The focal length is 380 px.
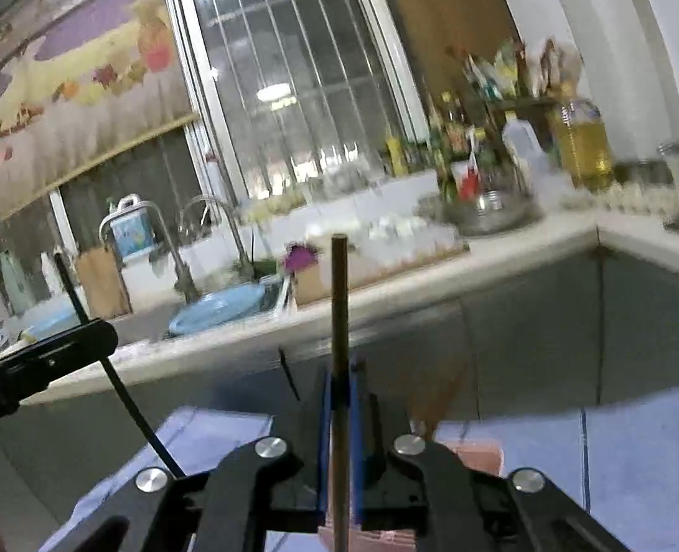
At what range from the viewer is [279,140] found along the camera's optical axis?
137.4 centimetres

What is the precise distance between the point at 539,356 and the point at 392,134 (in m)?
0.865

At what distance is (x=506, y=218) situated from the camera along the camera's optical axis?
868 millimetres

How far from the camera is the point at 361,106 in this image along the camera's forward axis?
1.374m

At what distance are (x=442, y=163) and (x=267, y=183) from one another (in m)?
0.641

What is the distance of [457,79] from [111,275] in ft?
4.561

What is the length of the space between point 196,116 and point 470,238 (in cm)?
98.1

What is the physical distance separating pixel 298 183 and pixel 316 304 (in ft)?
2.189

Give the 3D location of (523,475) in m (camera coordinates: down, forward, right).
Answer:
(0.044, 0.069, 0.040)

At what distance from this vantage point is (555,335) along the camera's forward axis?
0.777 m

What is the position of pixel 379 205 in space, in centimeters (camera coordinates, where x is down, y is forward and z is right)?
(-22.7, 120.7, 12.7)

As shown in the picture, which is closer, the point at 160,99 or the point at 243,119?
the point at 160,99

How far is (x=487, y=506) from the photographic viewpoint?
0.066 m

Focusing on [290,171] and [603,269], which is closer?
[603,269]

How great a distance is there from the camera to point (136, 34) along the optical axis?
1.071m

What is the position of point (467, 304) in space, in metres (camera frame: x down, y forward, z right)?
(0.057, 0.740, 0.257)

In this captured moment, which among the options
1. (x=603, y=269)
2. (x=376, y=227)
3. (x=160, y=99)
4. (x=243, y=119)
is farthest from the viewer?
(x=243, y=119)

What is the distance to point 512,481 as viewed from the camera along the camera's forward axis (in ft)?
0.224

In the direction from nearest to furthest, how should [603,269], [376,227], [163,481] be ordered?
1. [163,481]
2. [603,269]
3. [376,227]

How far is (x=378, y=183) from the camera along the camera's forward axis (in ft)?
3.977

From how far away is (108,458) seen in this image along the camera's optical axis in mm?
810

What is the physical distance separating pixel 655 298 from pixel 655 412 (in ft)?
1.153

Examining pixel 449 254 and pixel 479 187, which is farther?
pixel 479 187
